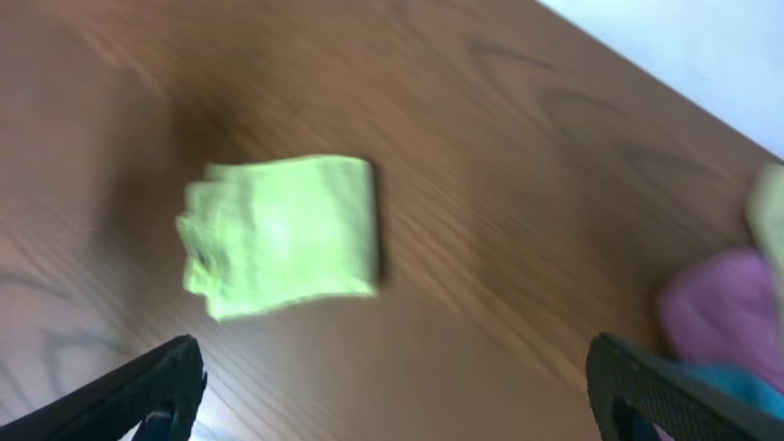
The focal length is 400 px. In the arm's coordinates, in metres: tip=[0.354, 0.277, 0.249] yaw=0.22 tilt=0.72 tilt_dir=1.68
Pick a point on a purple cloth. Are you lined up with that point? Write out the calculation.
Purple cloth: at (717, 301)
Spot straight below the gripper: (359, 344)
Gap right in the image ≈ 0.333 m
Gap up in the image ≈ 0.038 m
Image right, in the arm's axes = (cos(yaw), sin(yaw)) = (cos(0.22), sin(0.22)) = (0.976, 0.218)
Image up, in the arm's axes = (-sin(yaw), cos(yaw)) = (-0.218, 0.976)
Move = gap right * image right + gap up * image up = 0.333 * (0.976, 0.218) + 0.038 * (-0.218, 0.976) = (0.317, 0.110) m
Goal = tip + move = (0.354, 0.277) + (0.317, 0.110) = (0.671, 0.387) m
Length of the move = sqrt(0.317^2 + 0.110^2) = 0.336 m
Lined up (within 0.02 m)? 0.336 >= 0.02, so no
